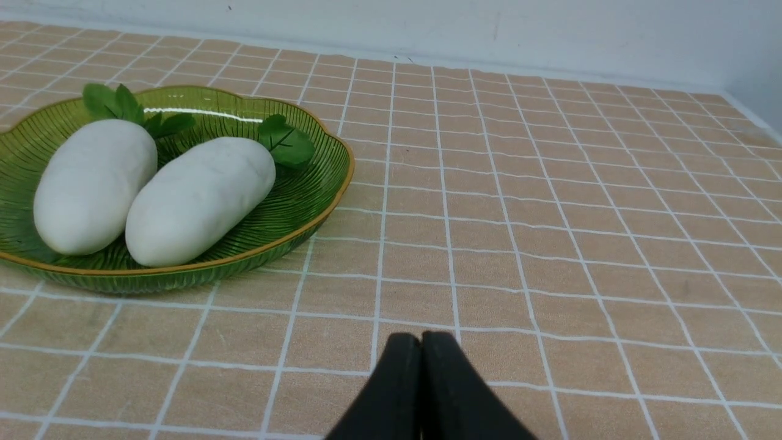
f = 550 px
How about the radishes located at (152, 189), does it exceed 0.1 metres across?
no
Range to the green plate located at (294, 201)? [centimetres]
40.7 centimetres
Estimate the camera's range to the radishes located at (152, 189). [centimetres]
33.4 centimetres
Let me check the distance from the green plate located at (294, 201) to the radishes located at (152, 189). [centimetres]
10.1 centimetres
